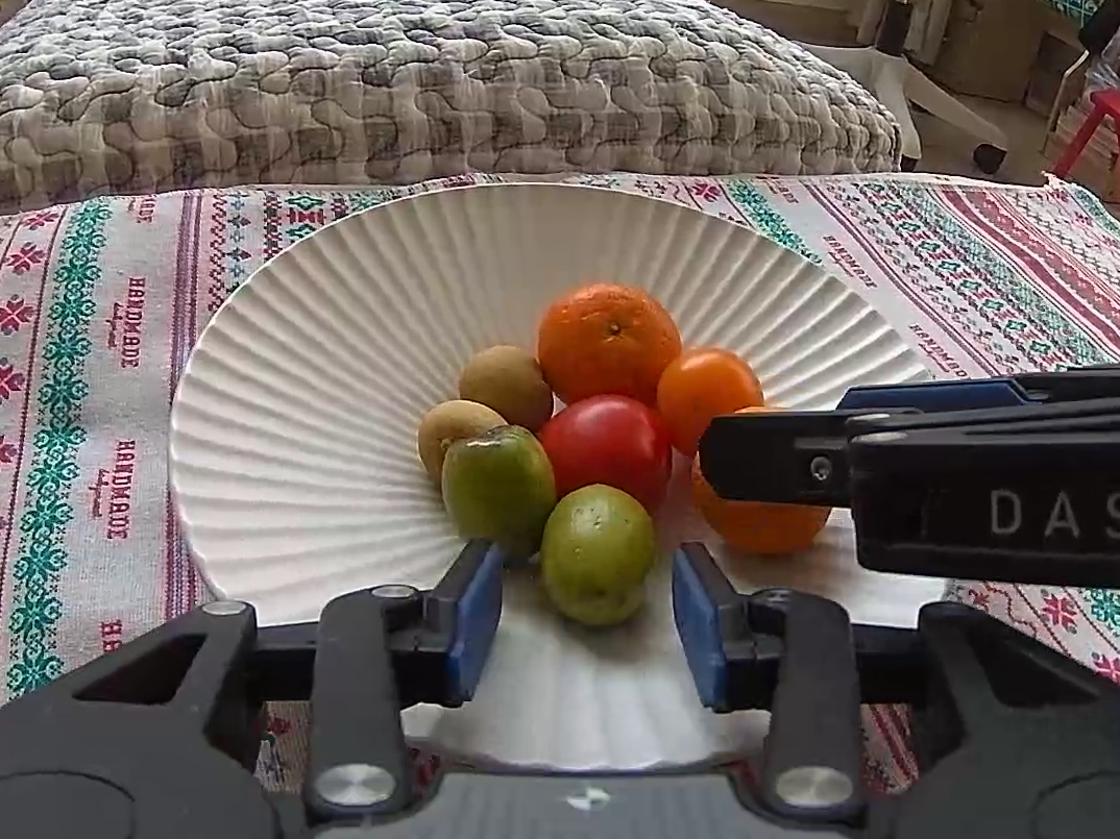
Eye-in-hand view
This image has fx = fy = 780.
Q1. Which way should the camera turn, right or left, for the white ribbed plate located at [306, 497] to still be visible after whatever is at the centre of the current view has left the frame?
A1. left

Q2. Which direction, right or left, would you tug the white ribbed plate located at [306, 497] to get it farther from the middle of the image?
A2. left

